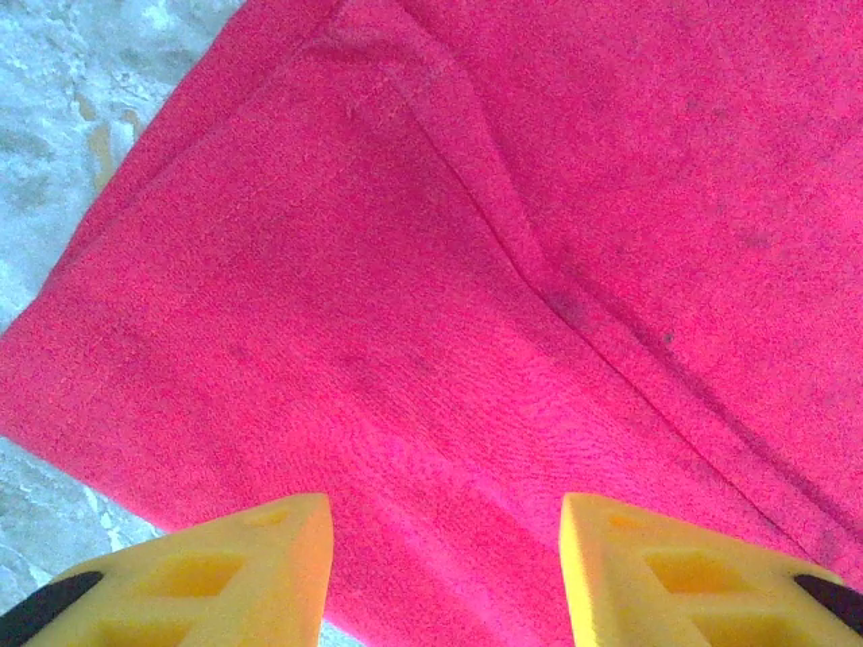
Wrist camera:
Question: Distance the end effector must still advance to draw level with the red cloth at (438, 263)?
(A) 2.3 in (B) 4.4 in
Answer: A

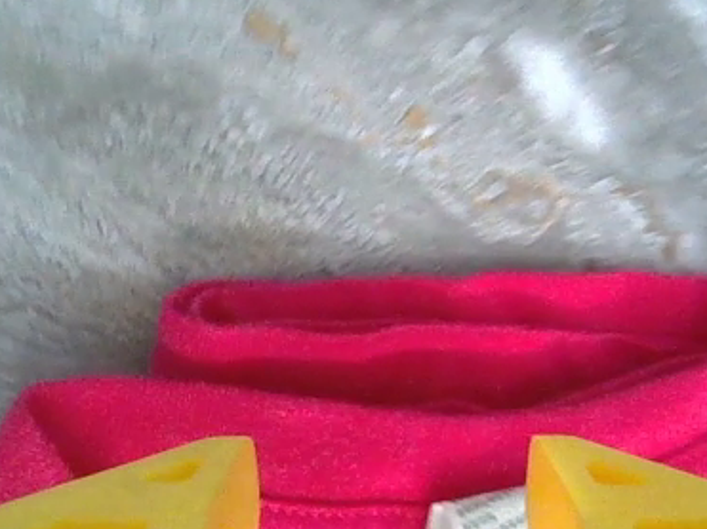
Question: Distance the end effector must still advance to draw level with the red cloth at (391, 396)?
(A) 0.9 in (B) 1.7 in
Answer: B

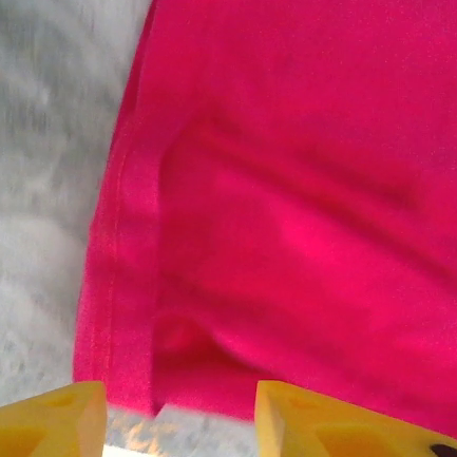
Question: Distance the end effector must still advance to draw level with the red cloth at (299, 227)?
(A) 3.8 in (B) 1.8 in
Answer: A

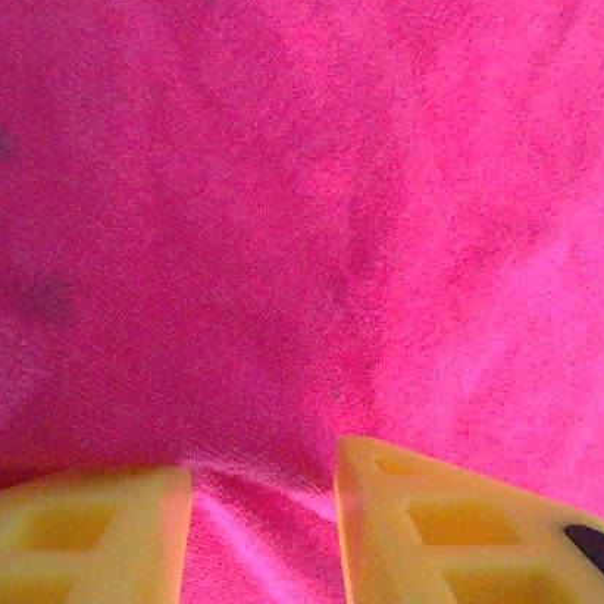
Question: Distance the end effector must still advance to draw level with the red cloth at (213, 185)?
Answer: 0.4 in

